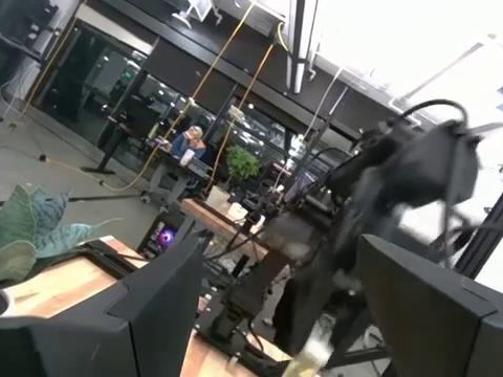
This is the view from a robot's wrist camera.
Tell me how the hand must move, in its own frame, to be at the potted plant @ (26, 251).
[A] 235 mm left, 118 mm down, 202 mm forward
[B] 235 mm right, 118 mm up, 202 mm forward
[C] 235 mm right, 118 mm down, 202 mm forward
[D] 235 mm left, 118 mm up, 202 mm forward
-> A
